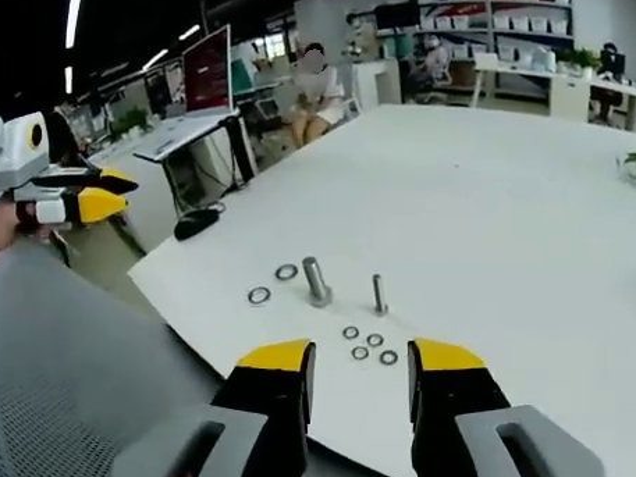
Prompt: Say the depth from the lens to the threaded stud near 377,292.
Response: about 12.7 in

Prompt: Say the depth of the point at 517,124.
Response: about 30.3 in

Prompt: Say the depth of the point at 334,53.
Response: about 190.7 in

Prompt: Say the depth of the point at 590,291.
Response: about 10.0 in

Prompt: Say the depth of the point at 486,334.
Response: about 10.8 in

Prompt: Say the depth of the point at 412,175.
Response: about 23.8 in

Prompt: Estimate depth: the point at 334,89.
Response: about 97.6 in

